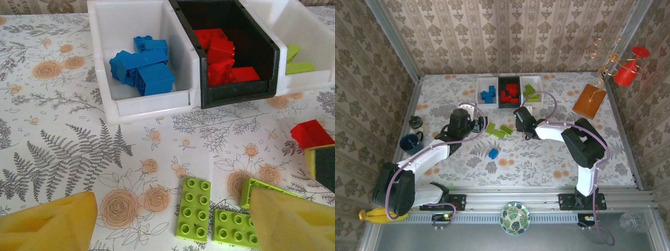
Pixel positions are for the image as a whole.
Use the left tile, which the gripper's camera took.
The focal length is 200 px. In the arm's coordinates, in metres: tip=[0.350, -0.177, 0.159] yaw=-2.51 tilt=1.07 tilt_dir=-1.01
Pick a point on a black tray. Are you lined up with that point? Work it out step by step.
Black tray: pixel (235, 97)
Going straight down, the gripper lands at: (155, 238)
Gap right in the picture ≈ 0.103 m
Gap up in the picture ≈ 0.170 m
Picture right, in the arm's axes = (cos(yaw), sin(yaw)) = (cos(-2.51), sin(-2.51)) = (-0.807, -0.590)
Picture up, in the arm's axes = (-sin(yaw), cos(yaw)) = (0.590, -0.807)
Move = gap right · picture right + gap up · picture up = 0.103 · (-0.807, -0.590) + 0.170 · (0.590, -0.807) = (0.017, -0.198) m
New position = tip + move = (0.350, -0.177) + (0.017, -0.198) = (0.367, -0.375) m
Length of the move = √(0.017² + (-0.198)²) = 0.199 m
Lined up (within 0.02 m)? 0.199 ≥ 0.02, so no
